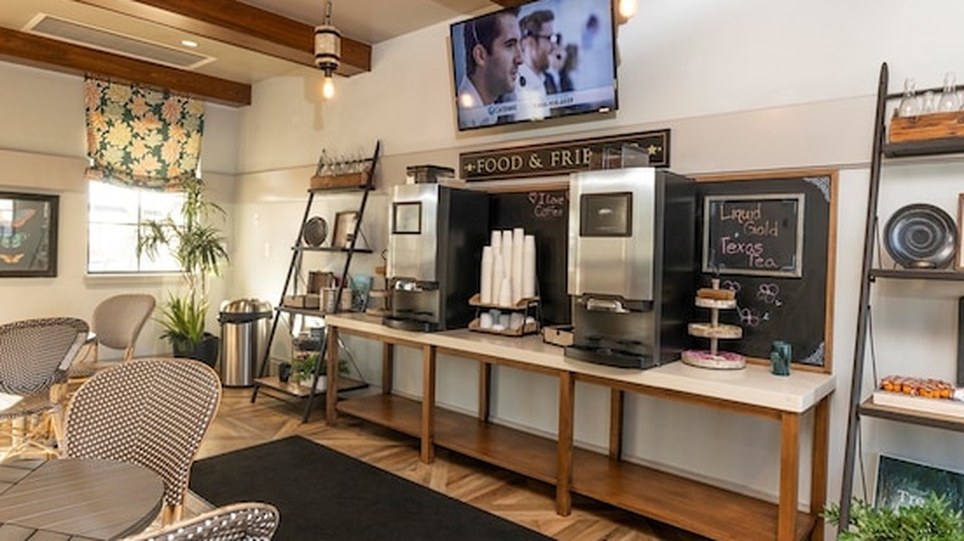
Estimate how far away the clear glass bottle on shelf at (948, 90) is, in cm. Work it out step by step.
Endpoints: (949, 72), (946, 112)
Actual span ≈ 15.3 cm
Span in the image = √((949 - 946)² + (112 - 72)²) = 40 px
Focal length ≈ 580 px
Distance = focal length × actual span / span in the image = 580 × 15.3 / 40 = 221.8 cm
